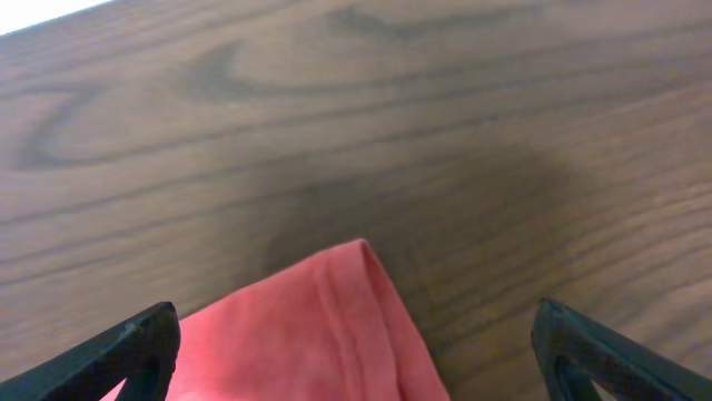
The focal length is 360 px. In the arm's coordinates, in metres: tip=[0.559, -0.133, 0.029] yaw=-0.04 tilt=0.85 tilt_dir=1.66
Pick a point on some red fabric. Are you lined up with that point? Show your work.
Red fabric: pixel (307, 338)
Where the gripper would land if lowered straight down: (367, 337)
Offset right in the picture: about -0.021 m
Offset up in the picture: about -0.001 m
Picture right, in the arm's axes = (cos(yaw), sin(yaw)) = (cos(-0.04), sin(-0.04)) = (0.999, -0.040)
Picture up, in the arm's axes = (-sin(yaw), cos(yaw)) = (0.040, 0.999)
Move = offset right * picture right + offset up * picture up = -0.021 * (0.999, -0.040) + (-0.001) * (0.040, 0.999) = (-0.021, 0.000) m
Goal = tip + move = (0.559, -0.133) + (-0.021, 0.000) = (0.538, -0.133) m
Distance to move = sqrt((-0.021)^2 + 0.000^2) = 0.021 m
Lined up (within 0.02 m)? 0.021 >= 0.02, so no
